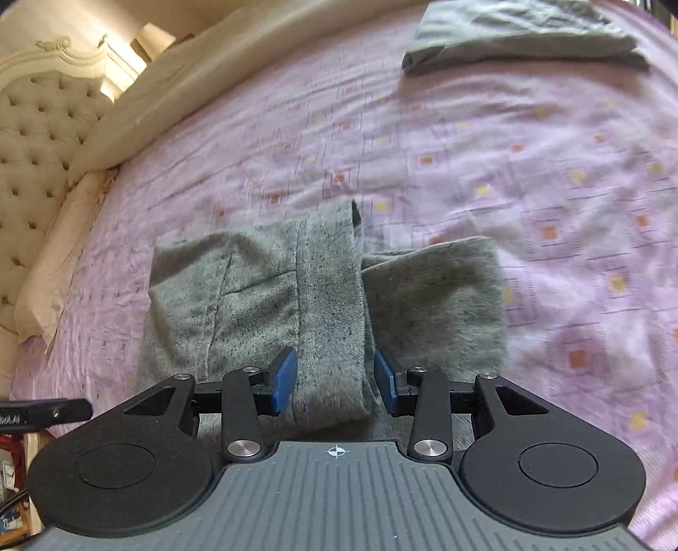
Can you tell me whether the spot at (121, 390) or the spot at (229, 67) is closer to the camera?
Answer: The spot at (121, 390).
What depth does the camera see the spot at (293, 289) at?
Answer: 19.8 cm.
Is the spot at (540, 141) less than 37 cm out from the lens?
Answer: Yes.
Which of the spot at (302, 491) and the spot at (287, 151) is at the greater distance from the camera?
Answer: The spot at (287, 151).
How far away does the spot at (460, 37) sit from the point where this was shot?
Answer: 26.3 cm.
